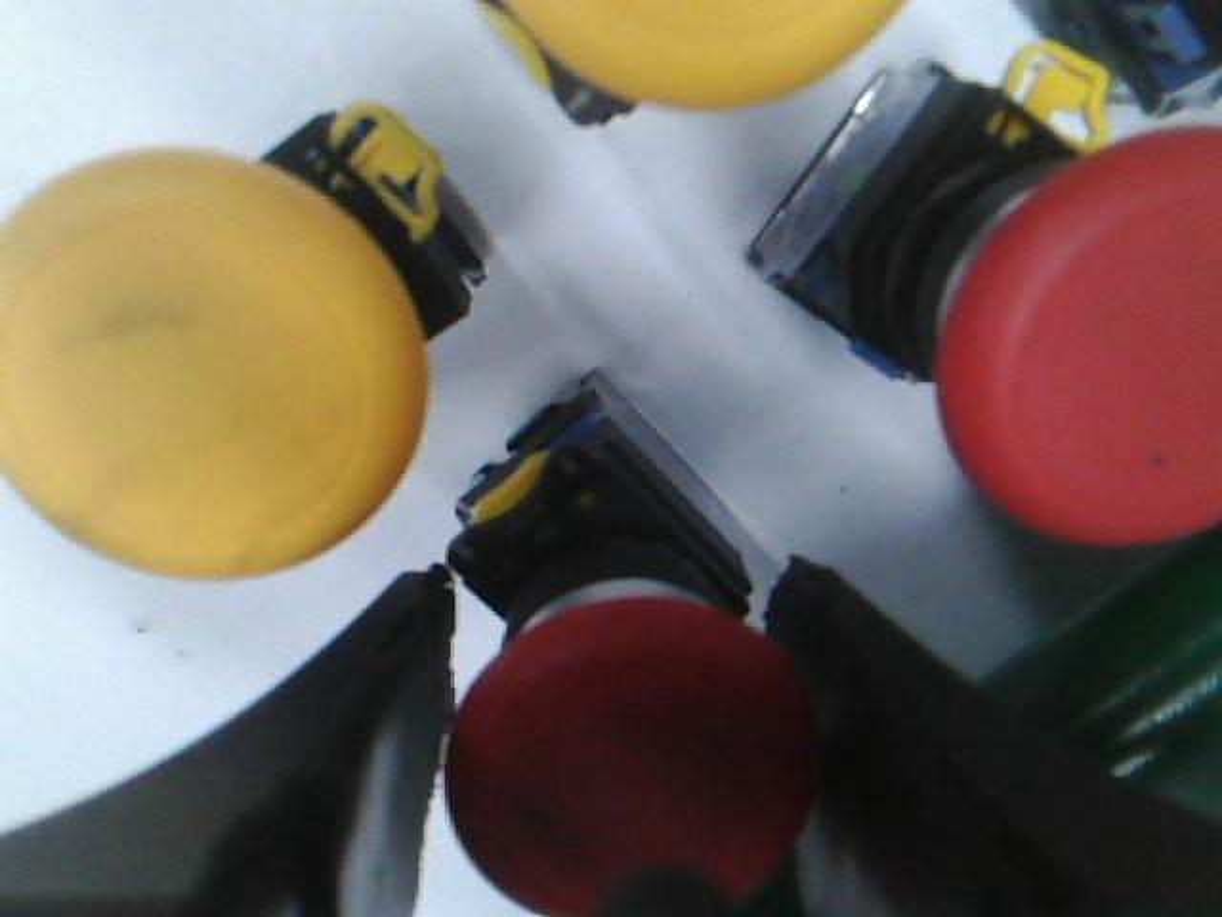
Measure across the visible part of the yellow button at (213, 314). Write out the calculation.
Actual span ≈ 3.7 cm
Edges: (213, 155), (213, 575)
Apparent span = 575 − 155 = 420 px
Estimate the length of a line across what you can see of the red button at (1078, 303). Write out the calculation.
Actual span ≈ 3.5 cm
Edges: (1078, 161), (1078, 539)
Apparent span = 539 − 161 = 378 px
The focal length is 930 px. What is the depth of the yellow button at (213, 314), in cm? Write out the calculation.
Depth = focal length × actual span / apparent span = 930 × 3.7 / 420 = 8.2 cm
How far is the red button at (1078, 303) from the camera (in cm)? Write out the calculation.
Depth = focal length × actual span / apparent span = 930 × 3.5 / 378 = 8.6 cm
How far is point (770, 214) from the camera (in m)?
0.15
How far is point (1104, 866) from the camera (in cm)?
6.1
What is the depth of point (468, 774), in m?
0.09
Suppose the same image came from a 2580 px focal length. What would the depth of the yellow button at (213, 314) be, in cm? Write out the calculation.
Depth = focal length × actual span / apparent span = 2580 × 3.7 / 420 = 22.7 cm
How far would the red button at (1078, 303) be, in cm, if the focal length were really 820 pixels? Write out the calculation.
Depth = focal length × actual span / apparent span = 820 × 3.5 / 378 = 7.6 cm
